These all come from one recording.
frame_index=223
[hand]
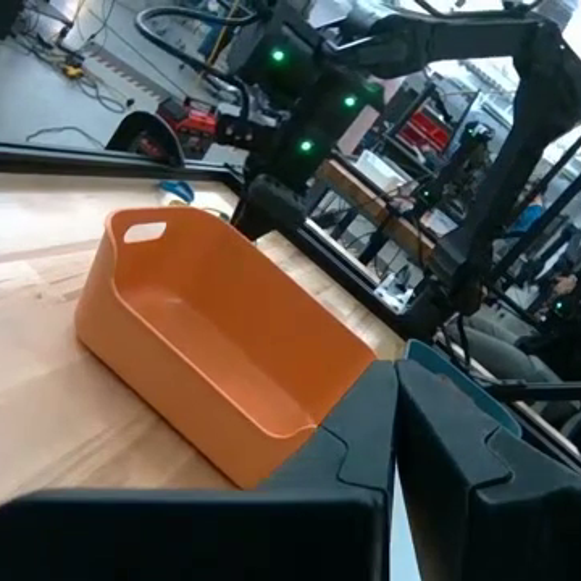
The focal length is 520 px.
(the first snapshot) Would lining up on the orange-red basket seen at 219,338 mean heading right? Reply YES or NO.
NO
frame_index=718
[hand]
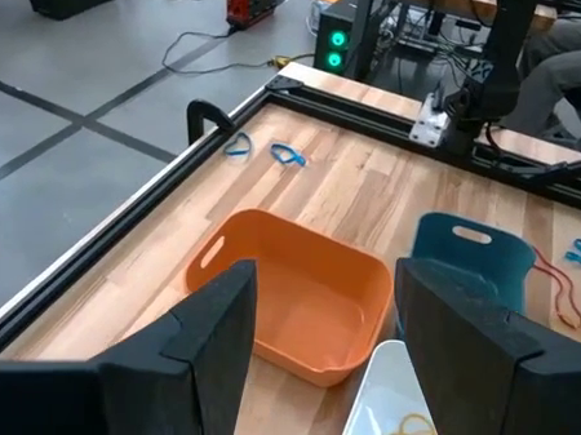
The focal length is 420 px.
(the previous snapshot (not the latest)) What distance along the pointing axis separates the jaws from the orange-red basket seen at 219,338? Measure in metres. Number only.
0.298
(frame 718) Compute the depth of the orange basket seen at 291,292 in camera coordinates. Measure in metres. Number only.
0.521
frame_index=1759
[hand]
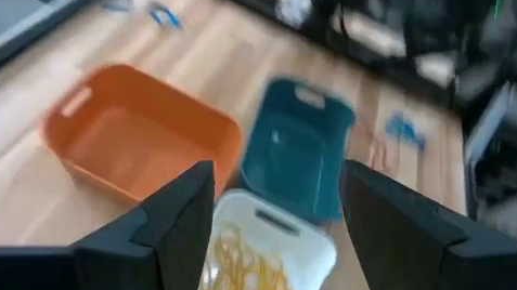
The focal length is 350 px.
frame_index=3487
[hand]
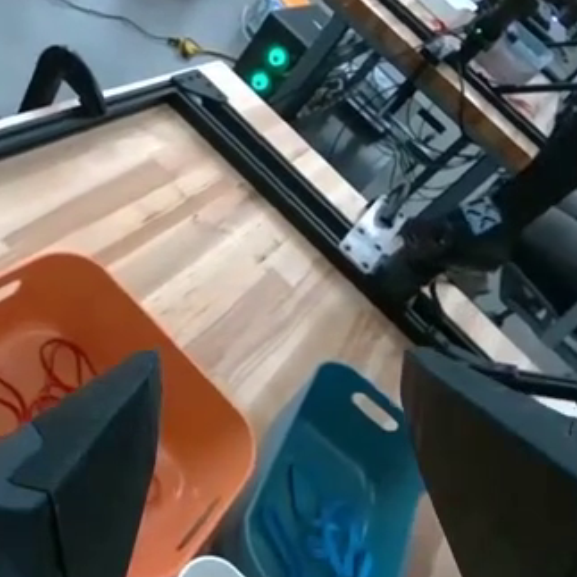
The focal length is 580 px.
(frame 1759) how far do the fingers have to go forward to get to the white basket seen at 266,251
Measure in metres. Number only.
0.255
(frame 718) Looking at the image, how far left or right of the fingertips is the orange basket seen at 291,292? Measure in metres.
left 0.014
